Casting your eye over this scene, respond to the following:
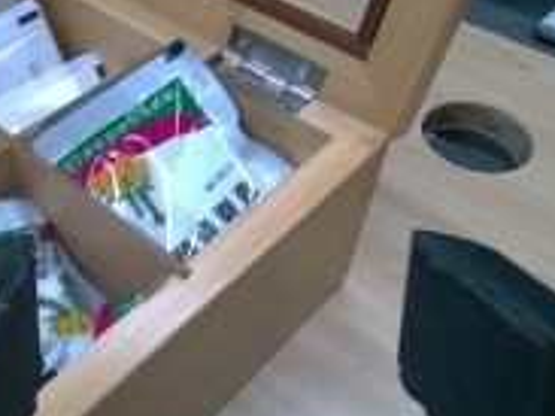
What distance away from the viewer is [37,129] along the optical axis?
0.190m

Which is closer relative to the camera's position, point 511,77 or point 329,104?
point 329,104

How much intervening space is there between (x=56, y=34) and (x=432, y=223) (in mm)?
174

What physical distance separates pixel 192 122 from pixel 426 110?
154mm

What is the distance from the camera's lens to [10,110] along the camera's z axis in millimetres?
235

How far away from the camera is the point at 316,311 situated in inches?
9.80

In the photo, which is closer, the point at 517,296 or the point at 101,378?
the point at 517,296

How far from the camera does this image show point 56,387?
13.8 cm

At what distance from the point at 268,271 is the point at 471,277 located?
0.099 meters

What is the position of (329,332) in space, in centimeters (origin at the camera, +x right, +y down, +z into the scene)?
(1.8, 4.5, 24.4)

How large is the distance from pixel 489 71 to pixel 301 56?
0.590 ft

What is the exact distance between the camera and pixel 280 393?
226 millimetres

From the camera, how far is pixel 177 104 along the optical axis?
8.64 inches

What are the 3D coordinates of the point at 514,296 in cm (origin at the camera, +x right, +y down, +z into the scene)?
(2.8, 1.1, 8.4)

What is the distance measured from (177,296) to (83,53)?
142 mm

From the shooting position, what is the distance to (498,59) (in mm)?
373

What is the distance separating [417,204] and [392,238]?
0.077 ft

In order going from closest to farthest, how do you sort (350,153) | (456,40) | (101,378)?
(101,378)
(350,153)
(456,40)

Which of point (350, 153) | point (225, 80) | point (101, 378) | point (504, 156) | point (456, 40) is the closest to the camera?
point (101, 378)

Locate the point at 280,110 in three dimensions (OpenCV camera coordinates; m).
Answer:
(0.000, -0.031, 0.212)

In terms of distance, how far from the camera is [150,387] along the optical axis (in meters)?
0.158

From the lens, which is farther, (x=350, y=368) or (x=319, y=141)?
(x=350, y=368)

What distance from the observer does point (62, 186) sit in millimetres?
180
